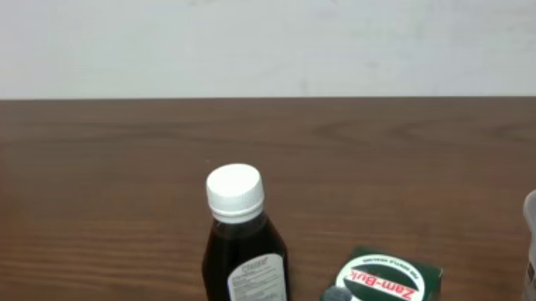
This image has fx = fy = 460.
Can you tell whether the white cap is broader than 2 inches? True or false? false
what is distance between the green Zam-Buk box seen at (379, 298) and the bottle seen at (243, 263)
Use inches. 3.4 inches
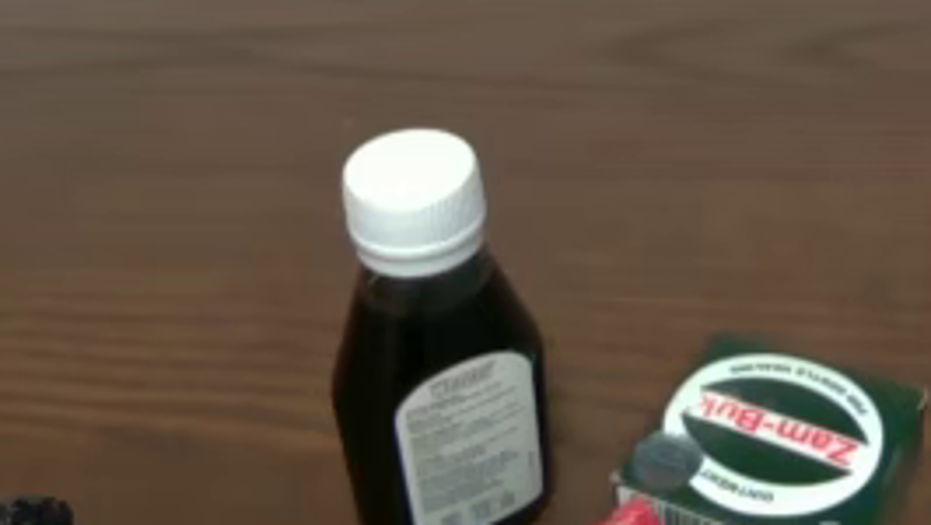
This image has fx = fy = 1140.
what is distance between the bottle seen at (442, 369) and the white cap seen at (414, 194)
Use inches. 1.7 inches
